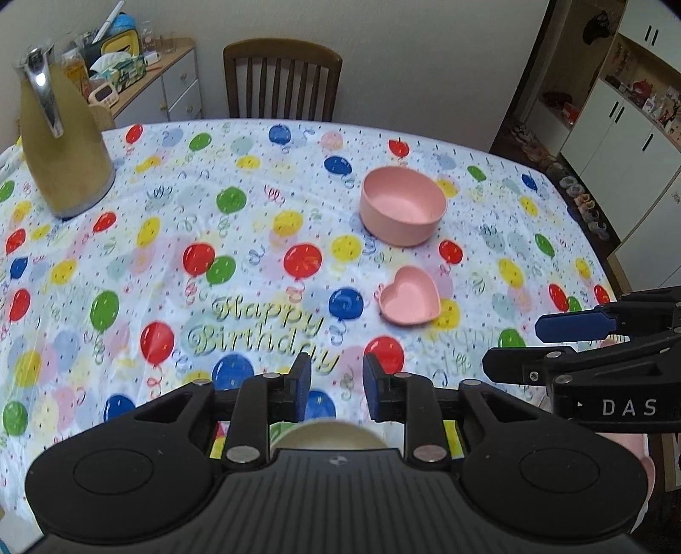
Query: Measure the spot at pixel <517, 100> to the spot at pixel <588, 134>, straight line. Use mm.
Result: roughly 1017 millimetres
Query: How far does the camera sit from the spot at pixel <121, 405> (mm)?
Result: roughly 242 millimetres
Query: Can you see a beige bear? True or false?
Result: false
